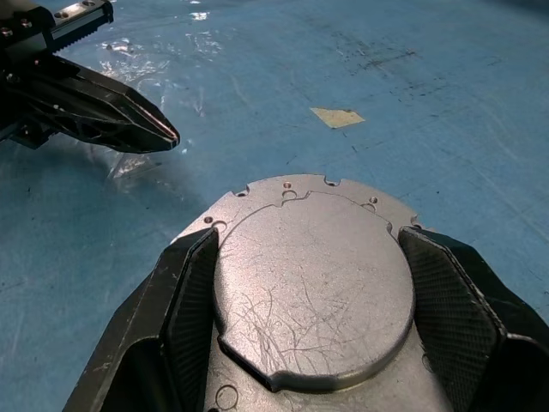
Between pixel (431,155) and the lid at pixel (312,287), the object deeper in the scene is pixel (431,155).
Pixel (358,344) is at a depth of 7.8 cm.
Pixel (178,69) sits 26.3 cm from the camera.
The segment joining the lid at pixel (312,287) and pixel (171,212) has a length of 10.0 cm.
The scene depth at pixel (211,400) is 7.4 cm.
In this image, the depth of pixel (367,134) is roughly 20.8 cm.
The distance from the camera to pixel (171,212) is 16.5 cm.
